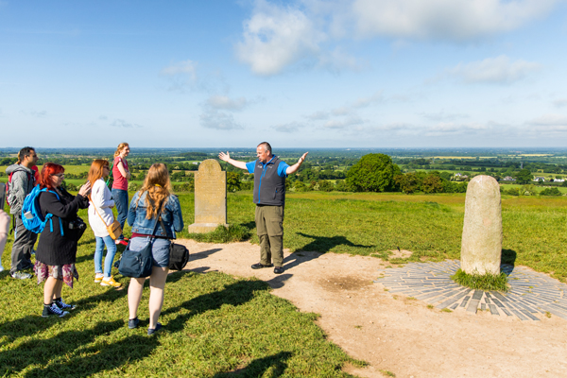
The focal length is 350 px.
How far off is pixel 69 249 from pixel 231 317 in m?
2.41

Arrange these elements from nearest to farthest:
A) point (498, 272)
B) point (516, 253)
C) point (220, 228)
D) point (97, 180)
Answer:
point (97, 180)
point (498, 272)
point (516, 253)
point (220, 228)

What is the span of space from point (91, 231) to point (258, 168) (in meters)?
6.92

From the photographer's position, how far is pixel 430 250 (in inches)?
360

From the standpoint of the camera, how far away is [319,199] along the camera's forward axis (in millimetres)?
19891

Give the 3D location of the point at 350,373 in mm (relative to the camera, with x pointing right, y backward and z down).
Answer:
(733, -3795, 2031)

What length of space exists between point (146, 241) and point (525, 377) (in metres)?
4.49

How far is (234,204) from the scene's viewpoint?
664 inches

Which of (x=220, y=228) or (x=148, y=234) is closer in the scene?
(x=148, y=234)

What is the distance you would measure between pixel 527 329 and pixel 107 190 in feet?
21.2

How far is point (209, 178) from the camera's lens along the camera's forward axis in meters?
10.8

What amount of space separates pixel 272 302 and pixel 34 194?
12.2ft

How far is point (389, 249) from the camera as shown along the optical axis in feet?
30.6

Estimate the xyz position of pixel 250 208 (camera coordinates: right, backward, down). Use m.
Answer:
(-1.52, -16.14, 0.91)

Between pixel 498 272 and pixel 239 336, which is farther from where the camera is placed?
pixel 498 272

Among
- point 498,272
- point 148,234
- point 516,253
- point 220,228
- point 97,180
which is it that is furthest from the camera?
point 220,228

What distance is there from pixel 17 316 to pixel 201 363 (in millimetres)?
3040

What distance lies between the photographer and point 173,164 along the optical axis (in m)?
50.8

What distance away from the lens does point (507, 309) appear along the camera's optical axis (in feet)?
17.8

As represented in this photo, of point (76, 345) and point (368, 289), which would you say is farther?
point (368, 289)

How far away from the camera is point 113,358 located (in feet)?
12.8

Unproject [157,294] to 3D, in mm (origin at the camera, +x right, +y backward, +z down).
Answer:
(-1552, -4246, 1296)

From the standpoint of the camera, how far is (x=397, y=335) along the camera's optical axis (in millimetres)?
4758
